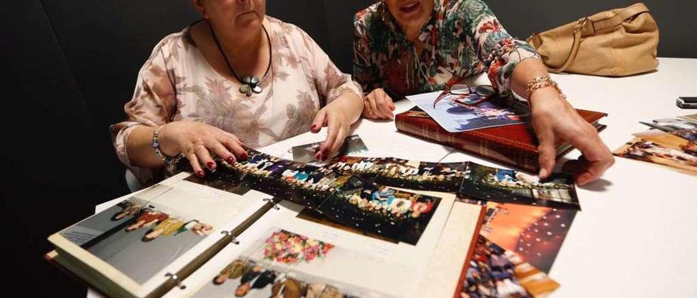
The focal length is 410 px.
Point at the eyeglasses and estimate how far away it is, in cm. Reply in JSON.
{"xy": [469, 92], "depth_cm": 88.2}
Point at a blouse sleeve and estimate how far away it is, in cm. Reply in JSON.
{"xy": [147, 106], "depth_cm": 80.9}
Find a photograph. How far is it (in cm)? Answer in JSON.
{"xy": [137, 237], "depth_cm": 52.4}
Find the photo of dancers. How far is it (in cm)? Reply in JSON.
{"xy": [518, 187], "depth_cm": 57.1}
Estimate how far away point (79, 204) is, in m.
1.135
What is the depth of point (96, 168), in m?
1.162
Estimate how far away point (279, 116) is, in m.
0.880
